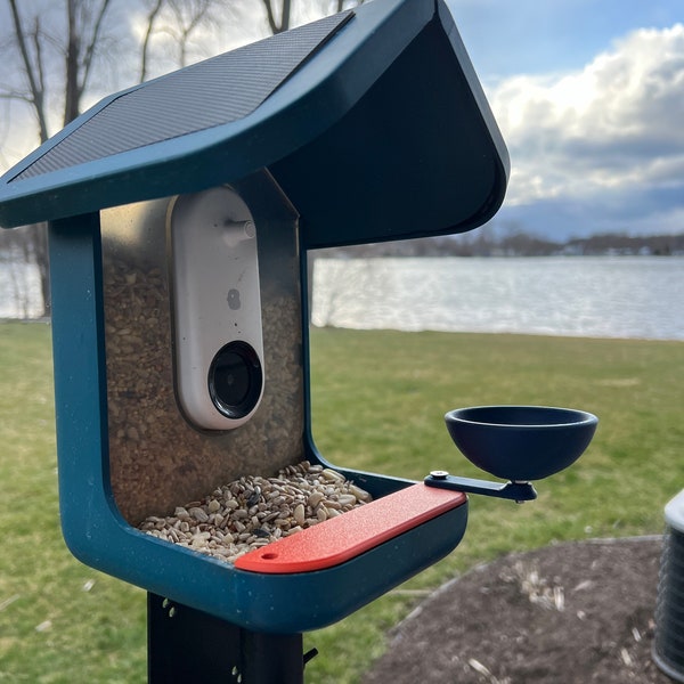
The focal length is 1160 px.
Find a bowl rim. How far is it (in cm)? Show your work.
Pixel: (551, 409)
Edge pixels: (445, 415), (597, 418)
Apparent size = √((597 - 445)² + (418 - 415)²) = 152 px
Actual size ≈ 8.0 cm
Distance from the camera = focal length × actual size / apparent size = 1160 × 8.0 / 152 = 61.1 cm
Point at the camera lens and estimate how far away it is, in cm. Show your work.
Pixel: (235, 380)
Edge pixels: (233, 417), (237, 341)
Apparent size = √((237 - 233)² + (417 - 341)²) = 76 px
Actual size ≈ 4.2 cm
Distance from the camera = focal length × actual size / apparent size = 1160 × 4.2 / 76 = 64.1 cm
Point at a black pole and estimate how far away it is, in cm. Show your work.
Pixel: (216, 649)
Edge pixels: (147, 635), (303, 667)
Apparent size = √((303 - 147)² + (667 - 635)²) = 159 px
Actual size ≈ 8.5 cm
Distance from the camera = focal length × actual size / apparent size = 1160 × 8.5 / 159 = 62.0 cm
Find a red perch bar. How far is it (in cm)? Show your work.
Pixel: (351, 531)
Edge pixels: (237, 568), (461, 493)
Apparent size = √((461 - 237)² + (568 - 493)²) = 236 px
Actual size ≈ 11.1 cm
Distance from the camera = focal length × actual size / apparent size = 1160 × 11.1 / 236 = 54.6 cm
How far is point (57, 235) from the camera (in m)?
0.587
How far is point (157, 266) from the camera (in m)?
0.605
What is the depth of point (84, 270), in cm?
57.3
